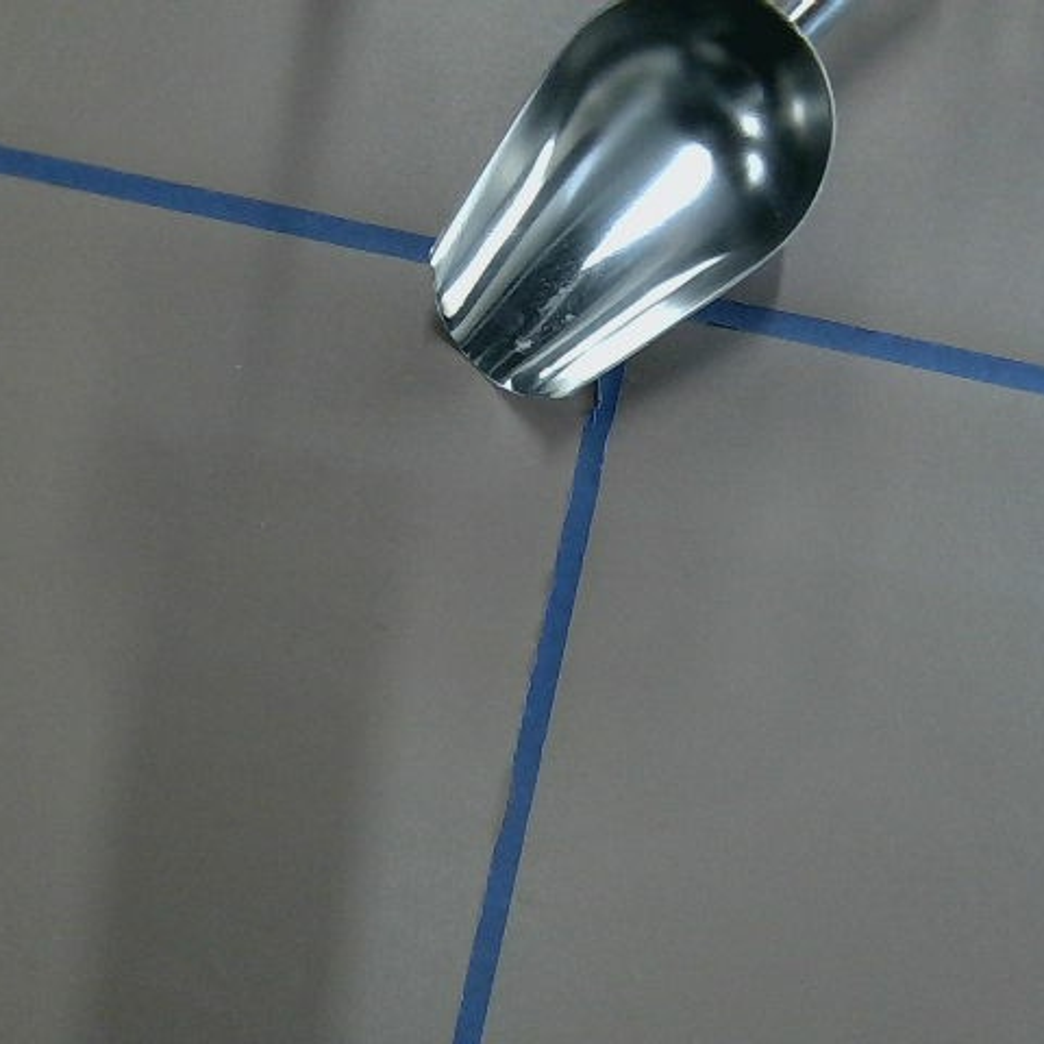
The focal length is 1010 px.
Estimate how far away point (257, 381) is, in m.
0.369
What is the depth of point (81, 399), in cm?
36.9
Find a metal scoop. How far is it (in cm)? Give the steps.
Position in the image: (662, 162)
Edge pixels: (533, 97), (764, 259)
Apparent size = sqrt((764 - 533)**2 + (259 - 97)**2) = 282 px
Real size ~ 9.4 cm
Depth = focal length * real size / apparent size = 1010 * 9.4 / 282 = 33.7 cm
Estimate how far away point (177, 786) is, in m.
0.369
